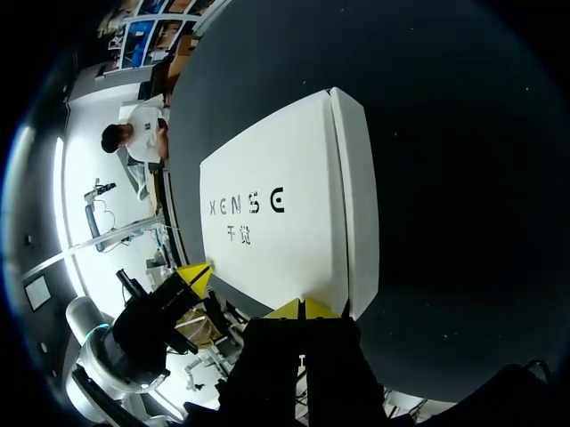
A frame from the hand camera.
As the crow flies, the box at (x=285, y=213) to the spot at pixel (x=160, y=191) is 133.4 centimeters.
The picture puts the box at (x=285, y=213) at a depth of 10.8 centimeters.
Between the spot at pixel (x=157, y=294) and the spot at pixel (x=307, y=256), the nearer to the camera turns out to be the spot at pixel (x=307, y=256).
